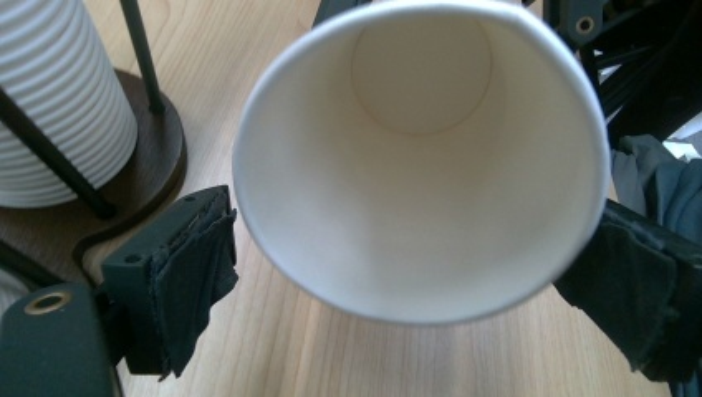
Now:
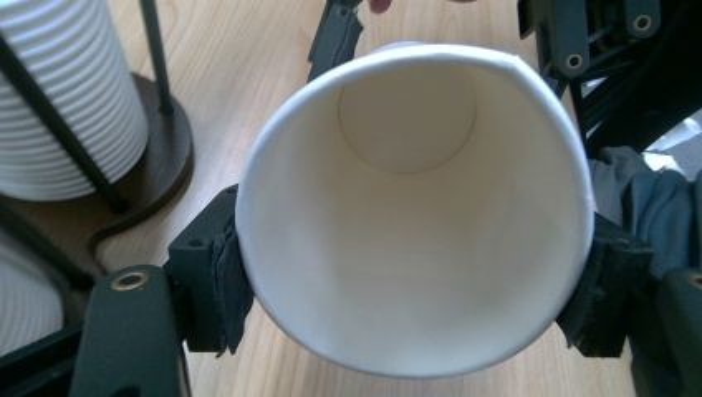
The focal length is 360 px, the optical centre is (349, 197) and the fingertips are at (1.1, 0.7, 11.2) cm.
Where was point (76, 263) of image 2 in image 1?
[59, 275]
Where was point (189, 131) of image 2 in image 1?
[181, 130]
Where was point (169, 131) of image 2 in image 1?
[160, 131]
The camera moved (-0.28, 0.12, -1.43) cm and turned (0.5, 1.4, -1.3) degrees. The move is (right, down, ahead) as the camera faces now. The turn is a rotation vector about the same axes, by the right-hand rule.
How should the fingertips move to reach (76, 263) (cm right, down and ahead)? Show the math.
In image 1: (59, 275)
Lens distortion: small
With the camera's turn undone = (59, 275) rotated by (-0.5, -1.4, 1.3) degrees = (42, 273)
Parallax in x = 42 − 76 = -34 px
Pixels from centre = 42 − 349 = -307 px
Depth = (focal length × move right − pixels from centre × move ahead) / parallax = (360 × (-0.28) − (-307) × (-1.43)) / (-34) = (-100.8 − 439.01) / (-34) = -539.81 / (-34) = 15.9 cm
Right of the camera ≈ -12.2 cm
Down from the camera ≈ 3.0 cm
Offset = (right, down, depth) − fingertips = (-12.2, 3.0, 15.9) − (1.1, 0.7, 11.2) = (-13.3, 2.3, 4.7) cm
If I closed now, would that point be between the fingertips? no
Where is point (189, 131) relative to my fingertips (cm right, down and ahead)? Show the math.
In image 1: (181, 130)
Lens distortion: small
With the camera's turn undone = (181, 130) rotated by (-0.5, -1.4, 1.3) degrees = (172, 129)
Parallax in x = 172 − 189 = -17 px
Pixels from centre = 172 − 349 = -177 px
Depth = (focal length × move right − pixels from centre × move ahead) / parallax = (360 × (-0.28) − (-177) × (-1.43)) / (-17) = (-100.8 − 253.11) / (-17) = -353.91 / (-17) = 20.8 cm
Right of the camera = (x − centre x) × depth / focal length = (189 − 349) × 20.8 / 360 = -9.2 cm
Down from the camera = (y − centre y) × depth / focal length = (131 − 197) × 20.8 / 360 = -3.8 cm
Offset = (right, down, depth) − fingertips = (-9.2, -3.8, 20.8) − (1.1, 0.7, 11.2) = (-10.3, -4.5, 9.6) cm
If I closed now, would that point be between the fingertips? no
